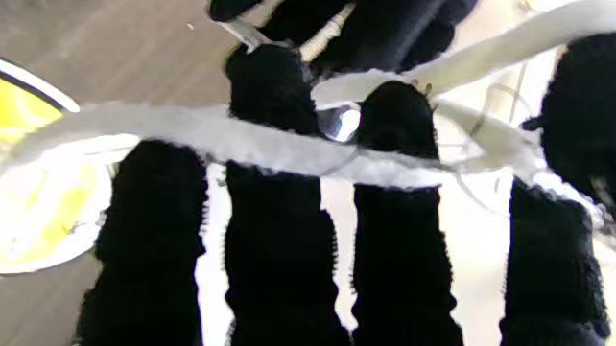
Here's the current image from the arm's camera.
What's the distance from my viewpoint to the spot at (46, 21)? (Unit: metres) 0.261 m or so.
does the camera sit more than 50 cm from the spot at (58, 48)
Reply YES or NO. NO.
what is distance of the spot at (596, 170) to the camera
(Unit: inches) The camera is 2.5 in from the spot at (596, 170).
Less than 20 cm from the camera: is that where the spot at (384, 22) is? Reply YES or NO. YES.
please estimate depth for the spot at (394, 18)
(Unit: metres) Maybe 0.171 m.
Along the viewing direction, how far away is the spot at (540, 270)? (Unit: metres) Estimated at 0.103 m.
